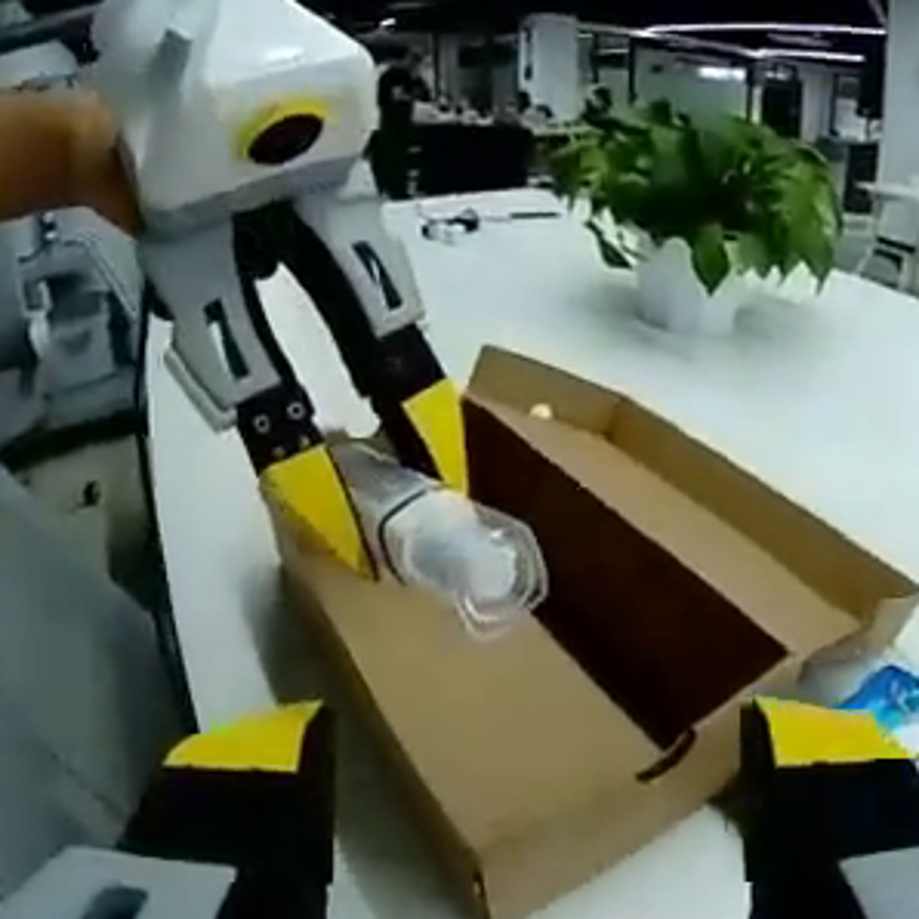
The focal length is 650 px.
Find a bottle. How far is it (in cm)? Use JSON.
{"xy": [445, 547], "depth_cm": 16.8}
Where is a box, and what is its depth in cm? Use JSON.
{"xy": [593, 686], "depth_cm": 33.3}
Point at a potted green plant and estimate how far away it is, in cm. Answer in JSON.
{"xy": [710, 208], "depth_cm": 69.4}
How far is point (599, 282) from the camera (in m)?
1.01
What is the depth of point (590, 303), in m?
0.91
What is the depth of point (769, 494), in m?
0.43
